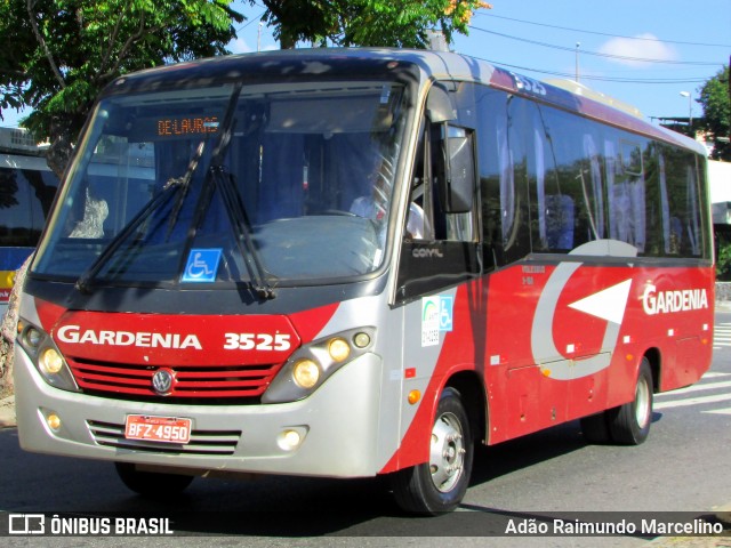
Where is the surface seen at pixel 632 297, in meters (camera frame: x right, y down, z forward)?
(2.59, 0.23, 10.41)

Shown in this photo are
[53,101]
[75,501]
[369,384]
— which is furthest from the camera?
[53,101]

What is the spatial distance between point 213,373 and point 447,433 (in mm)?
1828

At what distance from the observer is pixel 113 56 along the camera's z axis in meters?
12.6

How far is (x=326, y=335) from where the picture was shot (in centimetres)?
611

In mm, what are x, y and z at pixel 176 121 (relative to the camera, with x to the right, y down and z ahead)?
(-1251, -1009, 7105)

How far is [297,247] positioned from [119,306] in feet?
3.77

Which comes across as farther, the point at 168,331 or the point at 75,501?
the point at 75,501

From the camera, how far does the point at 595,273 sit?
9633mm

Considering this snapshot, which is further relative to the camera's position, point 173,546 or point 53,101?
point 53,101

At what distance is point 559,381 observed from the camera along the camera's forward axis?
8844 mm

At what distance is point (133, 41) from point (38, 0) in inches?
43.5

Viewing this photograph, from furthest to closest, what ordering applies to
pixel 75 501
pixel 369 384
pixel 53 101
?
pixel 53 101 → pixel 75 501 → pixel 369 384

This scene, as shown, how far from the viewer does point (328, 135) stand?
267 inches

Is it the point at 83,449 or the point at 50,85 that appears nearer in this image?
the point at 83,449

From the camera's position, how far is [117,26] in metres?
11.6

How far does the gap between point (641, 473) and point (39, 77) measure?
803 cm

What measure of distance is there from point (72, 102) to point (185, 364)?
21.5 feet

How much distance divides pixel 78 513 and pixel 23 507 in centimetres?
47

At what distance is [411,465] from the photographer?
21.8 ft

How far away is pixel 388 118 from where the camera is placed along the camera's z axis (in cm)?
677

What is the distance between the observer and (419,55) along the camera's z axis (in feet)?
23.6

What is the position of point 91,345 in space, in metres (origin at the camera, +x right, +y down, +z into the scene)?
(-1.66, 0.43, 6.53)
